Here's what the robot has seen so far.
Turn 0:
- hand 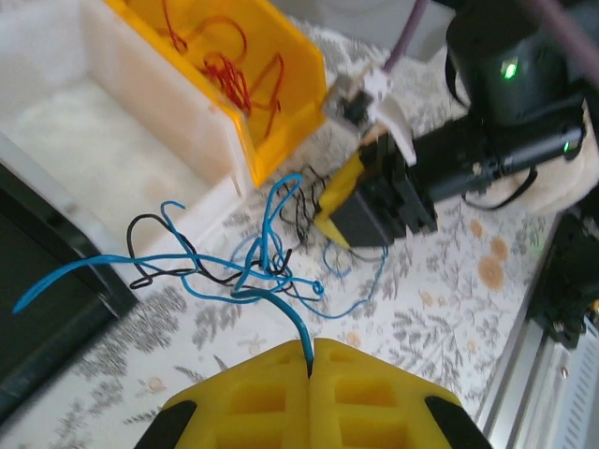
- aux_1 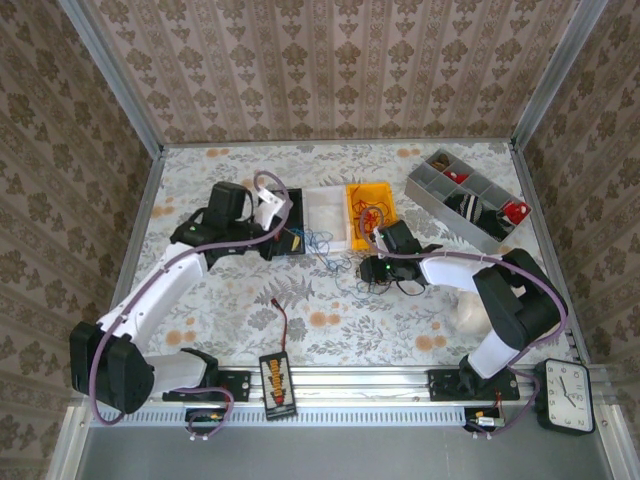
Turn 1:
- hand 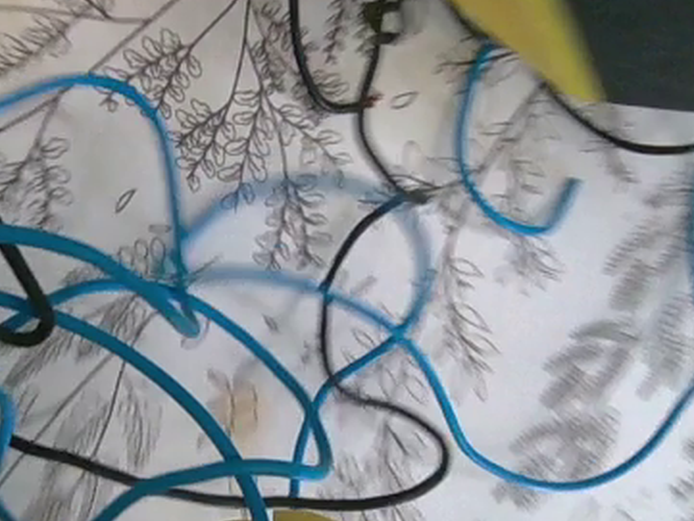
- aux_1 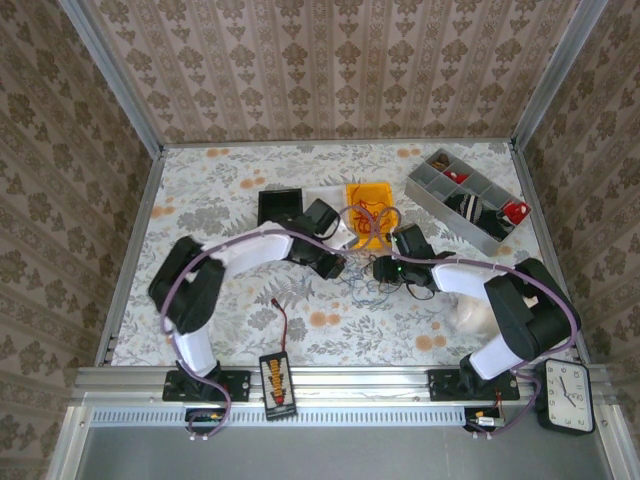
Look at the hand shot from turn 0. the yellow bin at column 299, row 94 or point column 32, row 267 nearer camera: point column 32, row 267
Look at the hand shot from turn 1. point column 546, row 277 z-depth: 16.5 centimetres
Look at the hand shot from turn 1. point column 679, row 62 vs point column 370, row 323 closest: point column 679, row 62
